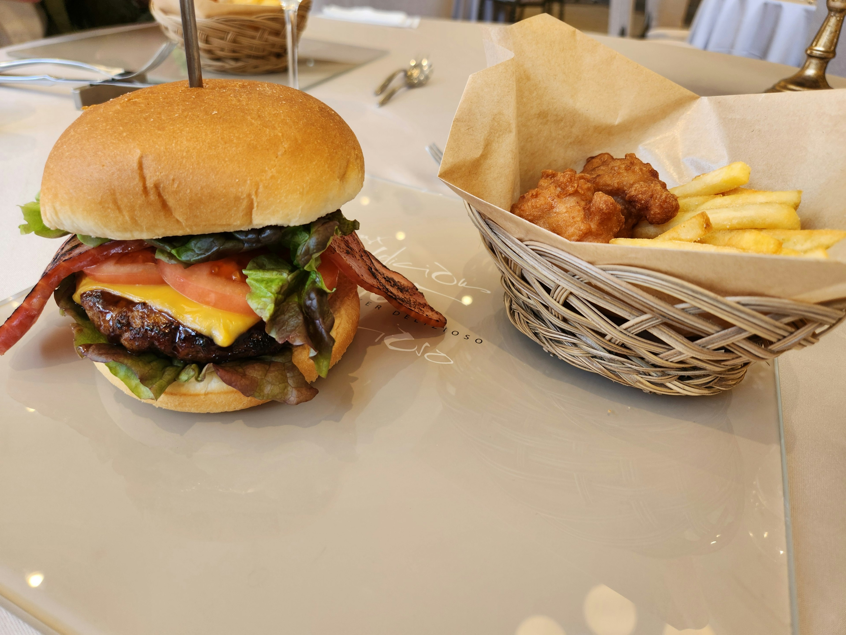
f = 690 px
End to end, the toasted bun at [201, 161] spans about 10.7 centimetres.
